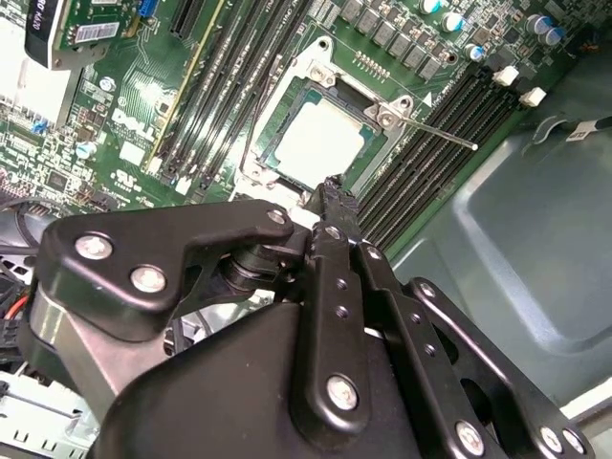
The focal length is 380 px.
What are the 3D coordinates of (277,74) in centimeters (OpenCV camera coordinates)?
(-1.5, -8.5, 20.8)

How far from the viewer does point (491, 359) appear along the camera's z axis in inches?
3.94

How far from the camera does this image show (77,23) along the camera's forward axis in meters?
0.142

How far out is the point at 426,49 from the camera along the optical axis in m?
0.199

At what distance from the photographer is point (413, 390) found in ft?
0.249

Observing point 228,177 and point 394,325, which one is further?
point 228,177

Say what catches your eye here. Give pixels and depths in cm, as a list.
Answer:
- thin locking lever [440, 134]: 21.7 cm

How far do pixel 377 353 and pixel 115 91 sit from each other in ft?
0.687

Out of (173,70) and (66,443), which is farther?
(66,443)

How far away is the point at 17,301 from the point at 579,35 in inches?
13.68

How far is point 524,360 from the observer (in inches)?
5.86

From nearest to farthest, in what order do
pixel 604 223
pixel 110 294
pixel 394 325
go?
pixel 110 294 → pixel 394 325 → pixel 604 223

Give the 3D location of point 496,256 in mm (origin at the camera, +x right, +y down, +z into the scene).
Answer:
(97, 15, 191)

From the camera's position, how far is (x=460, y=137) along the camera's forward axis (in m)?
0.219

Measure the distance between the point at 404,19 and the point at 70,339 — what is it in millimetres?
202

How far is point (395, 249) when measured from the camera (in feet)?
0.866

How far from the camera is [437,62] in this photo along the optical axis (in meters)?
0.199

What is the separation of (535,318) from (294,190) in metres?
0.146
